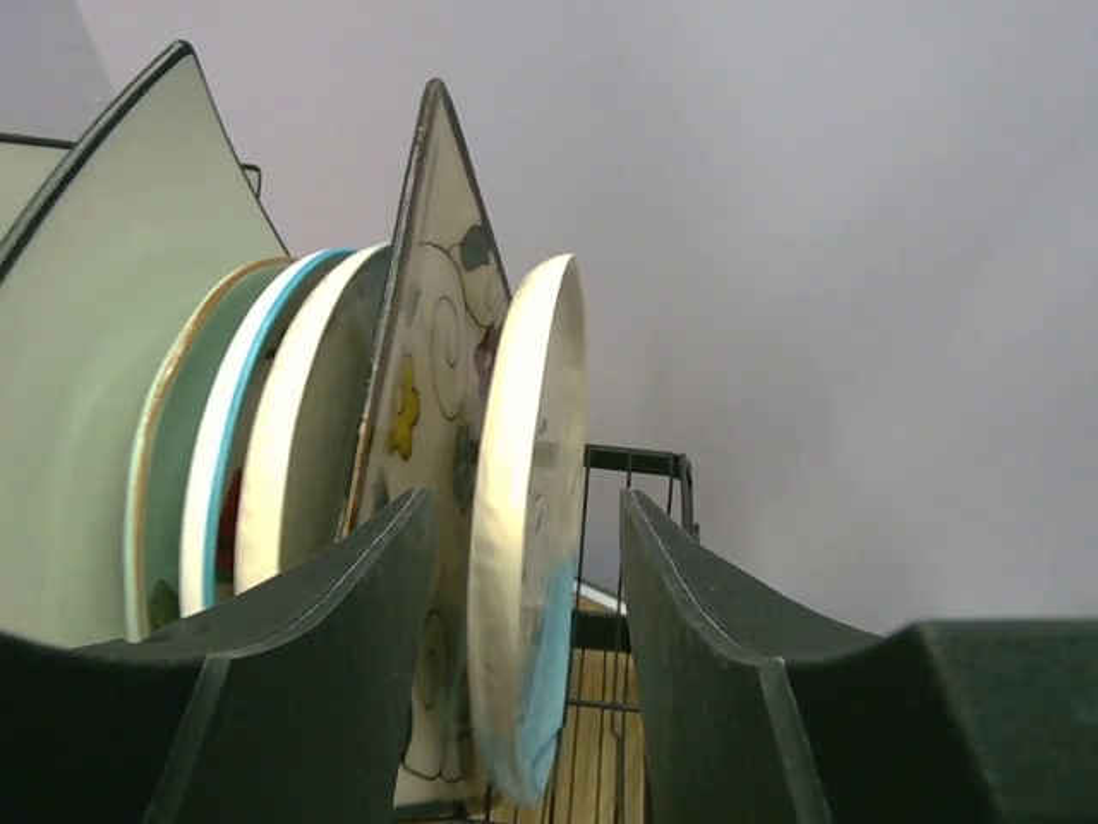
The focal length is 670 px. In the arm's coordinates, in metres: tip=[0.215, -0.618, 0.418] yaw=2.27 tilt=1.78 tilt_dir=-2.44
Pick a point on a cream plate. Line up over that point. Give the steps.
Cream plate: at (527, 502)
Where the gripper would land: (525, 618)
Offset right in the picture ≈ 0.000 m
Offset up in the picture ≈ 0.018 m
Picture right, in the arm's axes = (cos(yaw), sin(yaw)) = (cos(2.27), sin(2.27)) = (-0.644, 0.765)
Picture up, in the arm's axes = (-sin(yaw), cos(yaw)) = (-0.765, -0.644)
Move = offset right · picture right + offset up · picture up = 0.000 · (-0.644, 0.765) + 0.018 · (-0.765, -0.644) = (-0.014, -0.012) m
Goal = tip + move = (0.215, -0.618) + (-0.014, -0.012) = (0.201, -0.630) m
Distance to move = √((-0.014)² + (-0.012)²) = 0.018 m
Lined up before moving (within 0.02 m)? 0.018 < 0.02, so yes
